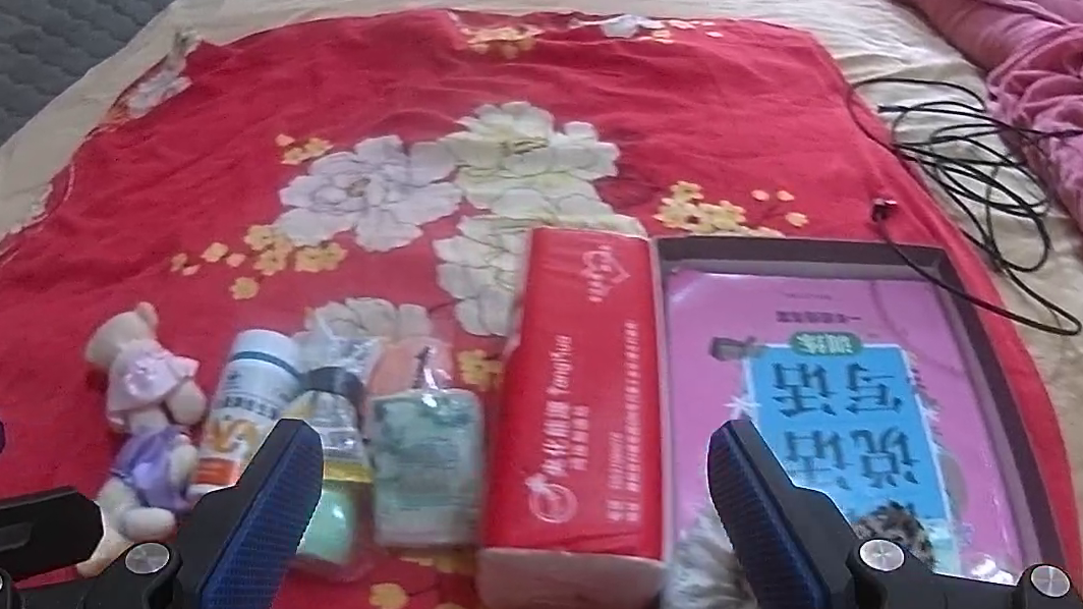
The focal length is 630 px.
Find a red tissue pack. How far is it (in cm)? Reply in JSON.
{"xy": [575, 472], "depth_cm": 23.6}
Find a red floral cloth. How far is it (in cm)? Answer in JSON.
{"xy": [366, 168], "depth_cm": 54.1}
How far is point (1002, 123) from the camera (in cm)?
53.7
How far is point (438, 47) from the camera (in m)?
0.676
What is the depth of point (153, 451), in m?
0.292
